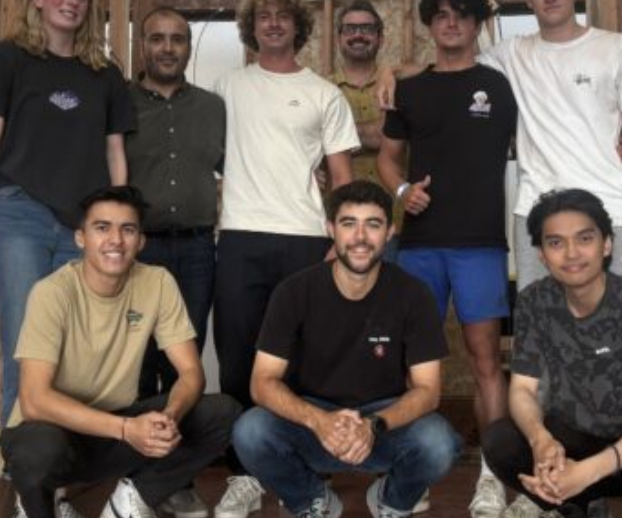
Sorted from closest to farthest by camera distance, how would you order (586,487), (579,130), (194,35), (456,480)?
(586,487)
(579,130)
(456,480)
(194,35)

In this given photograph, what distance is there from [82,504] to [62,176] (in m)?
1.11

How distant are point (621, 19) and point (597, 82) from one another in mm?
1019

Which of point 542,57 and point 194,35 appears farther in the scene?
point 194,35

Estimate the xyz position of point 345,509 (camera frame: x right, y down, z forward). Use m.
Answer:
(0.11, 0.75, 3.57)

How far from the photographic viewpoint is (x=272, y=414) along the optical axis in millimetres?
2980

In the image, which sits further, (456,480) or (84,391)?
(456,480)

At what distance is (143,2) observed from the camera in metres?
5.11

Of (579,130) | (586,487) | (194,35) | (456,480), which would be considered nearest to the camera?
(586,487)

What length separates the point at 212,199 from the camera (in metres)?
3.55

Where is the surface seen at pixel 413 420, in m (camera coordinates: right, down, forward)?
(0.26, 0.41, 2.97)

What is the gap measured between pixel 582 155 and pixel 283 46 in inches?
38.3

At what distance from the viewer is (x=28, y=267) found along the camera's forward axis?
10.2 feet

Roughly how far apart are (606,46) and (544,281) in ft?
2.78

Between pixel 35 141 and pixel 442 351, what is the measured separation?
1226mm

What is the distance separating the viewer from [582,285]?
2.87 m

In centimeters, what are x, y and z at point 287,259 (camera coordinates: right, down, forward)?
(-7, 0, 343)

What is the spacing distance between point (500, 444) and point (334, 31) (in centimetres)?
291

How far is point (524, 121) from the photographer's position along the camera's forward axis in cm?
348

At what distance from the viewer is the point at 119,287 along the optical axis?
10.1ft

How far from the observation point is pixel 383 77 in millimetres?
3611

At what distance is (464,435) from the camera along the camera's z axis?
522cm
